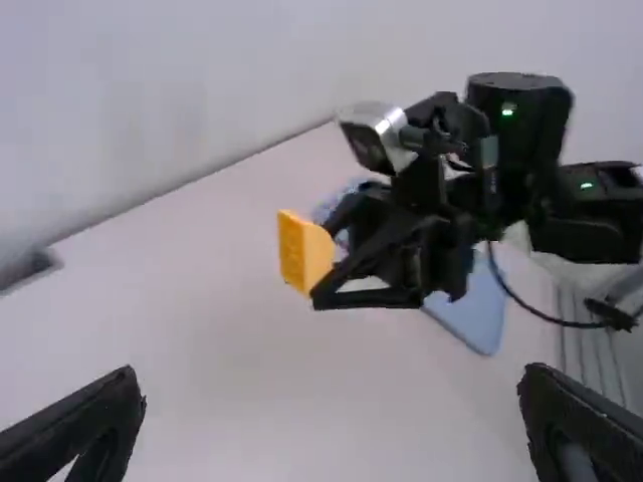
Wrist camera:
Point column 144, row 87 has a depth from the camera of 42.8 cm.
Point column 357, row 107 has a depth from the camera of 25.1 cm.
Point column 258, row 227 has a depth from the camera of 60.3 cm.
